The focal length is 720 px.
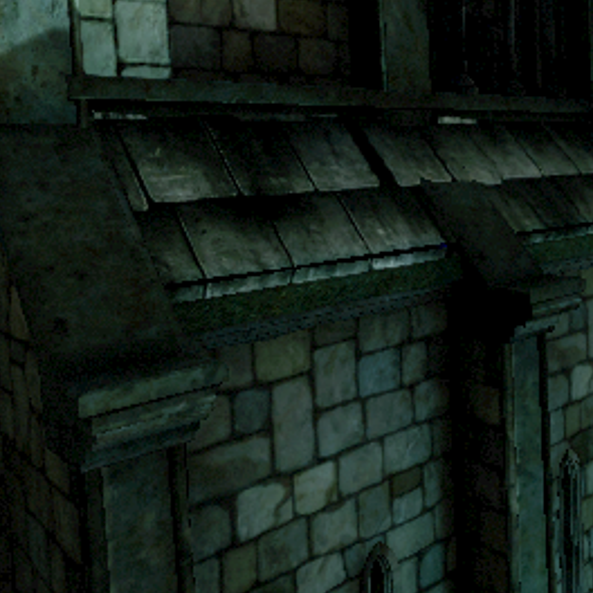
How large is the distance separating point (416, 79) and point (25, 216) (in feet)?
11.8

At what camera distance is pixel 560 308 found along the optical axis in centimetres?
520

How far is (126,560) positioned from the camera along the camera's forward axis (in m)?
3.79

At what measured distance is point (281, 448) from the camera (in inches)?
194

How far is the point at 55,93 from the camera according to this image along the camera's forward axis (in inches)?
174

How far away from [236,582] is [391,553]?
53.0 inches

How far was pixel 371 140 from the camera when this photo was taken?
5.72 meters

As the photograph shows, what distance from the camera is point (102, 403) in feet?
10.7

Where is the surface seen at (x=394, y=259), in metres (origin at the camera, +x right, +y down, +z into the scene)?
(0.73, -0.28, 5.06)

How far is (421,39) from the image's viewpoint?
239 inches

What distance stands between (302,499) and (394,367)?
1.16 meters

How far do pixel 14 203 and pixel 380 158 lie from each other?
278 centimetres

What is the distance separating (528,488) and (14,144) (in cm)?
441

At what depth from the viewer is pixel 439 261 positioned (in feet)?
17.5

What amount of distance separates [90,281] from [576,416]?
5.01m

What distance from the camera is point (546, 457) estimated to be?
5710mm

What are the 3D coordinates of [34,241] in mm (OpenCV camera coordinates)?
(-1332, -311, 3910)

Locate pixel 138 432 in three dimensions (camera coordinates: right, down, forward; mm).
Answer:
(-697, 602, 3492)
